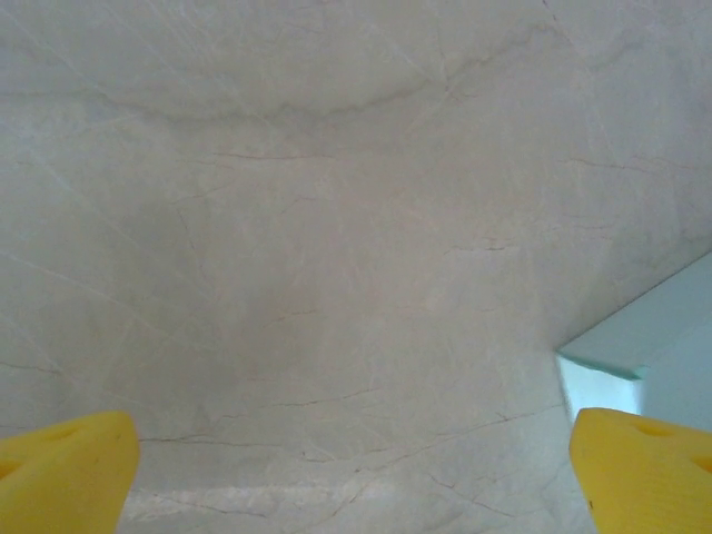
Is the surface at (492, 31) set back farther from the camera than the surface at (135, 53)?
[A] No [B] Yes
B
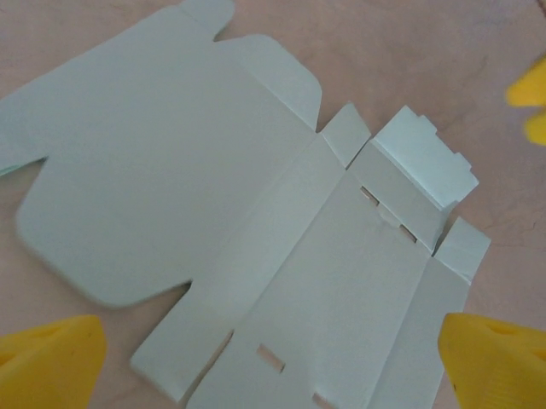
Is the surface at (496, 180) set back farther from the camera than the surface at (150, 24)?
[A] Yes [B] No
A
